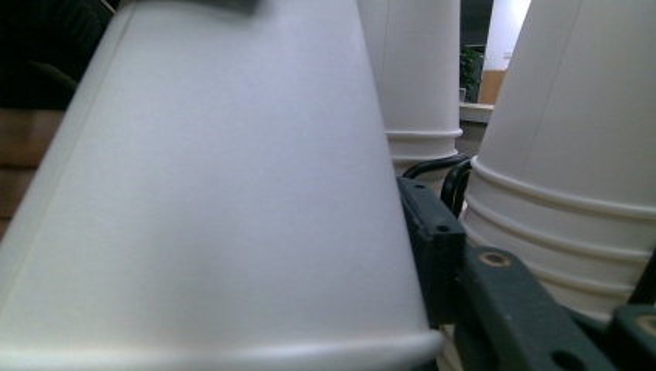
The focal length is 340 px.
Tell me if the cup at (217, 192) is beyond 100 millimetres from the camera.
No
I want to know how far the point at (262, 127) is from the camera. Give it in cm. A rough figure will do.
About 6 centimetres
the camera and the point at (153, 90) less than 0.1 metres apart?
Yes
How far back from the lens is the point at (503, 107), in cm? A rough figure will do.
About 15 centimetres
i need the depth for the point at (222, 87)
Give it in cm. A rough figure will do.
About 6 centimetres
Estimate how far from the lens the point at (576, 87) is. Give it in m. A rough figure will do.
About 0.12 metres
